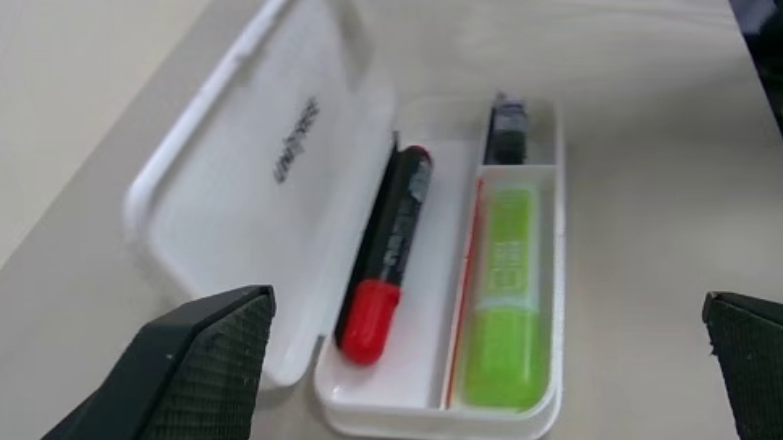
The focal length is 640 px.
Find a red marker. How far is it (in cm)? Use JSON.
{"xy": [376, 293], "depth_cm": 23.1}
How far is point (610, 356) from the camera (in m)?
0.224
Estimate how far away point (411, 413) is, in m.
0.203
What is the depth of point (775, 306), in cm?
9.1
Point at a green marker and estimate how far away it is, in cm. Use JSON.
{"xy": [505, 361], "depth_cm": 21.1}
